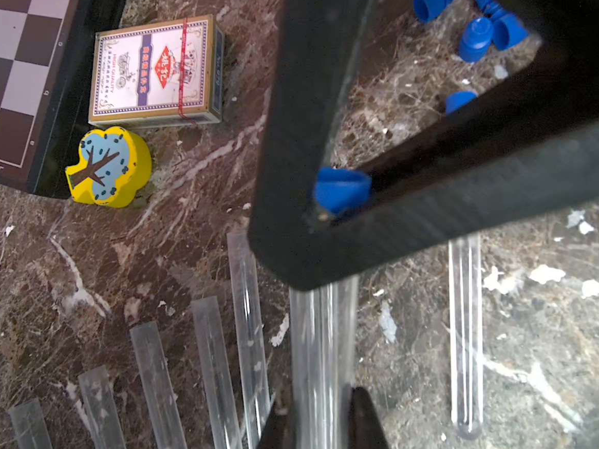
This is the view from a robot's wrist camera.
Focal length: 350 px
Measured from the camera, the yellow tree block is 22.4 centimeters away.
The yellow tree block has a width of 4.9 centimeters.
